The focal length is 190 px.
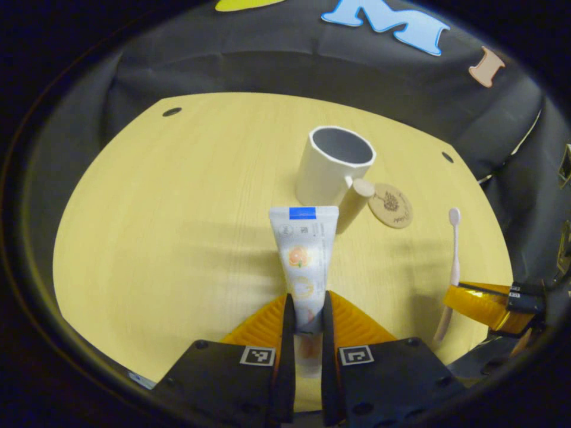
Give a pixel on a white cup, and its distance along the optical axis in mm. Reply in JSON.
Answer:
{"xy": [335, 166], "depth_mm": 186}

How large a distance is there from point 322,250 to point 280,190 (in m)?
0.178

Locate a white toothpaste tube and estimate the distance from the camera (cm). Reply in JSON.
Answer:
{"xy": [304, 255], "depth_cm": 11.4}

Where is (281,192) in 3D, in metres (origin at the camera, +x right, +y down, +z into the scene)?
(-0.006, -0.036, 0.275)

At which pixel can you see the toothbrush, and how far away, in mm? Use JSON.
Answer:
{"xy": [455, 268], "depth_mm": 147}

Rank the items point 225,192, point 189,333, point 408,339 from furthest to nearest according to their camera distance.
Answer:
point 225,192 → point 189,333 → point 408,339

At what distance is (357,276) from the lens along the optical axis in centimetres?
21.5

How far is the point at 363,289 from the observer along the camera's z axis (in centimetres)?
20.6

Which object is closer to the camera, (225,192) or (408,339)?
(408,339)

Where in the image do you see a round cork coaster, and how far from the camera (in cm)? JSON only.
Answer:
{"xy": [391, 205], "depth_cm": 29.1}

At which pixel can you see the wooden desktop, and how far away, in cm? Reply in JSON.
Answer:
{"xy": [165, 238], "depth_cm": 21.1}

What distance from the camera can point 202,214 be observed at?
237mm

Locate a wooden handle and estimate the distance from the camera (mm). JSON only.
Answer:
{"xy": [354, 205], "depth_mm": 170}

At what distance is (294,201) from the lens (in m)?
0.268

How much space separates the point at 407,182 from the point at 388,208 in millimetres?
119

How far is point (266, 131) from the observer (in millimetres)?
359

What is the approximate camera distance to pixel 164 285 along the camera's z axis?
17.8 cm

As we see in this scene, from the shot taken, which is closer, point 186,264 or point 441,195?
point 186,264

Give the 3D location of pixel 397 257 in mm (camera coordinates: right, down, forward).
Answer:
(162, 72, 238)

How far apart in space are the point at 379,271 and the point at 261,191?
0.680ft

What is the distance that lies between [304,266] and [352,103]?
0.631 m

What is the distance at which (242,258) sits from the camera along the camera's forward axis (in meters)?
0.211

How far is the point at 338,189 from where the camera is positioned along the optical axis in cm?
21.2
